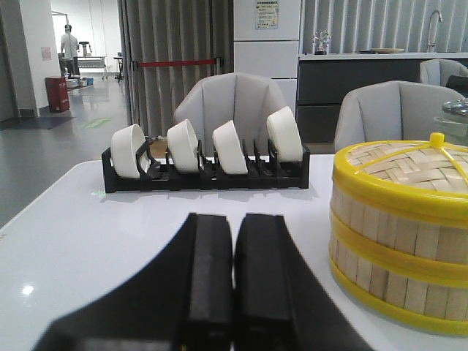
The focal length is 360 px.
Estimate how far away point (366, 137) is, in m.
1.080
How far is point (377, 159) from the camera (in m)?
0.407
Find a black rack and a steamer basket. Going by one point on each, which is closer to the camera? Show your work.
Black rack: pixel (272, 173), depth ≈ 74.1 cm
Steamer basket: pixel (398, 213), depth ≈ 34.5 cm
Depths: 34.5 < 74.1
Answer: steamer basket
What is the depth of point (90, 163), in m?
0.890
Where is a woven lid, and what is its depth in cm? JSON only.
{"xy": [418, 177], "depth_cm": 35.7}
